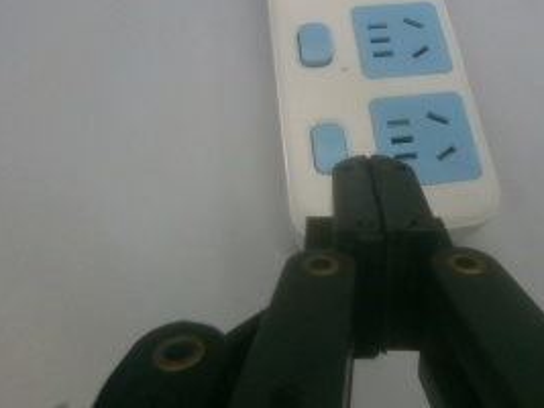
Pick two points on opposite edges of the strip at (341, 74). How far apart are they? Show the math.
Real size: about 7.2 cm
Edges: (275, 81), (464, 62)
Apparent size = sqrt((464 - 275)^2 + (81 - 62)^2) = 190 px
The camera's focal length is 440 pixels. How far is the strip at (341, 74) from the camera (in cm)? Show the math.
Distance = focal length * real size / apparent size = 440 * 7.2 / 190 = 16.7 cm
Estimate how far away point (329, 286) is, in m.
0.068
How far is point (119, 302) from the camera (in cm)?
15.5
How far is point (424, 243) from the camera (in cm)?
8.1
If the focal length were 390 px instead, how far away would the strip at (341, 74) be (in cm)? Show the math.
Distance = focal length * real size / apparent size = 390 * 7.2 / 190 = 14.8 cm
